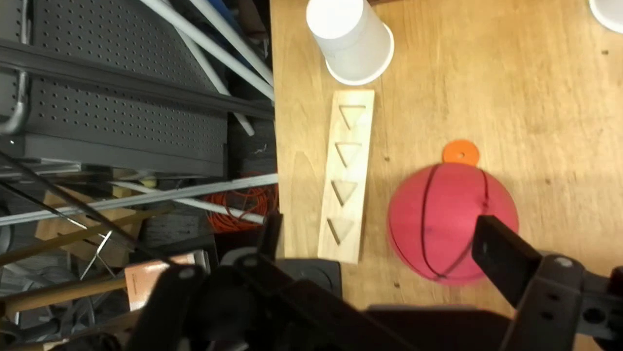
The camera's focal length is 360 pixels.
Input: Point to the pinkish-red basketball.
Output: (452, 214)
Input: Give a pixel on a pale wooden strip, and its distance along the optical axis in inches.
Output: (348, 172), 17in
